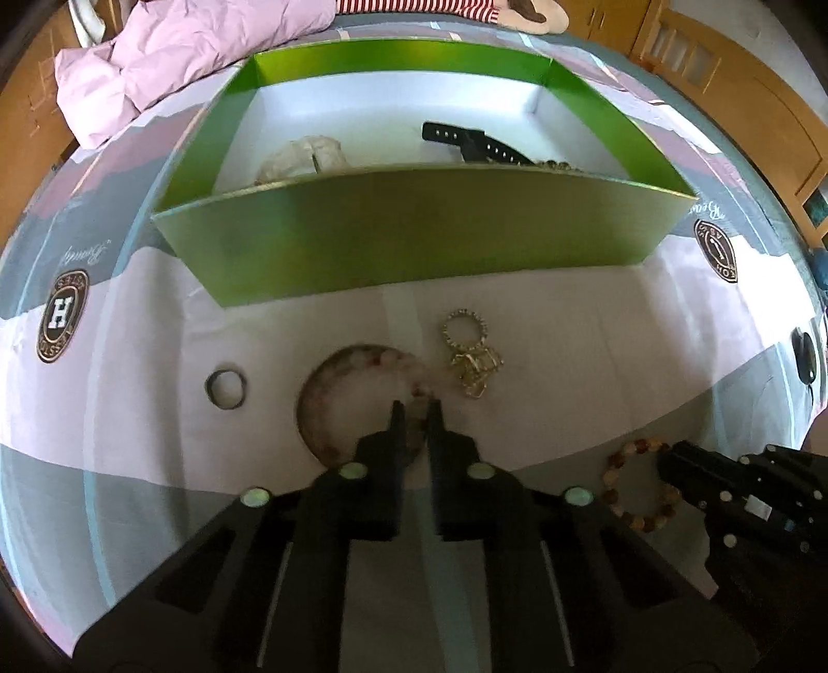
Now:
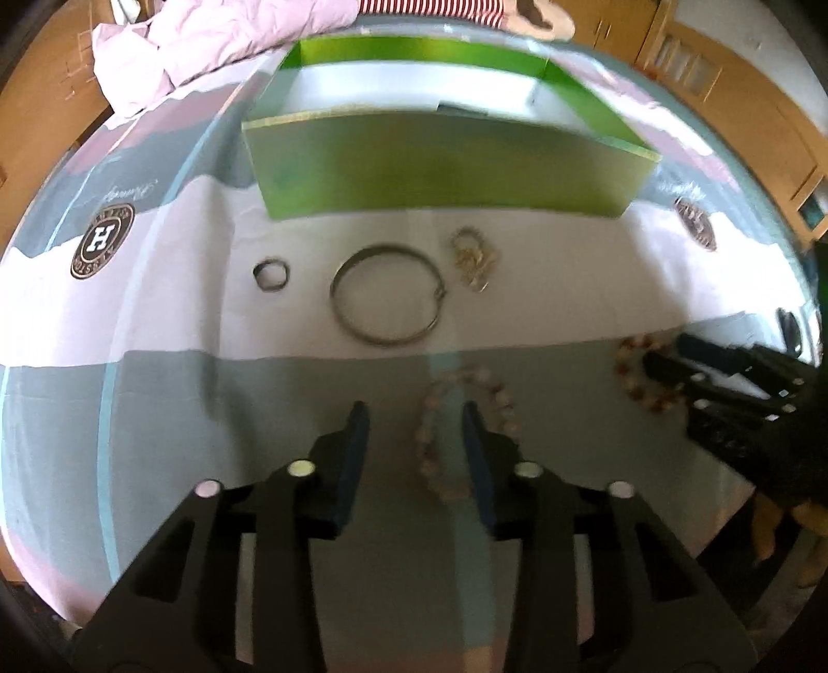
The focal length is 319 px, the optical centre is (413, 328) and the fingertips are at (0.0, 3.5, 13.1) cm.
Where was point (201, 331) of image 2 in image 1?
[162, 460]
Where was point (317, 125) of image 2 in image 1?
[265, 197]
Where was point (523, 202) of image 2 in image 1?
[528, 262]
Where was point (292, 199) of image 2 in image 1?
[241, 285]
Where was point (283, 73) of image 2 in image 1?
[232, 100]
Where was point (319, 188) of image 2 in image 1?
[274, 270]
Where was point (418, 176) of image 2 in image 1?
[397, 243]
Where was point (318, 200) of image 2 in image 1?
[274, 283]
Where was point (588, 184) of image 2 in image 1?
[605, 231]
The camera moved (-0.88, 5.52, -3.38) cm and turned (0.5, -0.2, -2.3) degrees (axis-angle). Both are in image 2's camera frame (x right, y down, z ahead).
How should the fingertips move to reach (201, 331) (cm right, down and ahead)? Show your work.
Match in image 1: (162, 460)
Lens distortion: too large to triangulate
Estimated depth ≈ 13.7 cm
Right of the camera ≈ -10.8 cm
Down from the camera ≈ 0.2 cm
From the fingertips = (right, down, depth) − fingertips = (-10.8, 0.2, 13.7) − (0.0, 3.5, 13.1) = (-10.8, -3.3, 0.6) cm
Is that point where the fingertips would close? no
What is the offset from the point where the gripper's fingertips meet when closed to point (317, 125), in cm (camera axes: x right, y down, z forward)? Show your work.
Match in image 1: (265, 197)
Lens distortion: too large to triangulate
Estimated depth ≈ 12.7 cm
Right of the camera ≈ -4.7 cm
Down from the camera ≈ -9.9 cm
From the fingertips = (right, down, depth) − fingertips = (-4.7, -9.9, 12.7) − (0.0, 3.5, 13.1) = (-4.7, -13.4, -0.4) cm
Is that point where the fingertips would close? no
